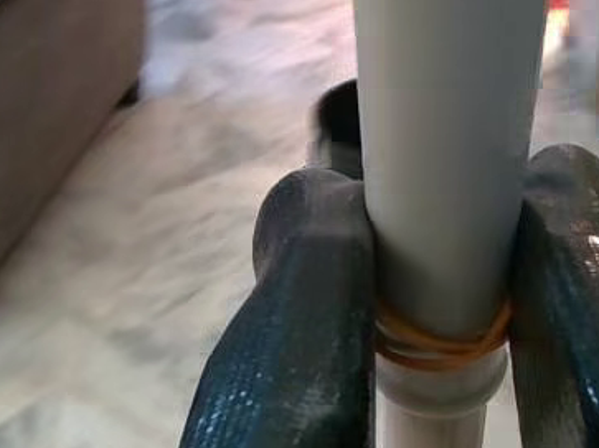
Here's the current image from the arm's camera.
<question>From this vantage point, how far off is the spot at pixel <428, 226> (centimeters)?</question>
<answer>7.9 cm</answer>
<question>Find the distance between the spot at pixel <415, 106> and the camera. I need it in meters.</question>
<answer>0.069 m</answer>
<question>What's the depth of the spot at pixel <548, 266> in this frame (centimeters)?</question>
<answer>7.6 cm</answer>
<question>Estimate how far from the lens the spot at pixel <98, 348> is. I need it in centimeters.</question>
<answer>113.4 cm</answer>
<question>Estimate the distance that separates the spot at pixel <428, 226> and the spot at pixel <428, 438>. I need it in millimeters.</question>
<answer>41 mm</answer>
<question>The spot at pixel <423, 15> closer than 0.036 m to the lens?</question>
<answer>nope</answer>
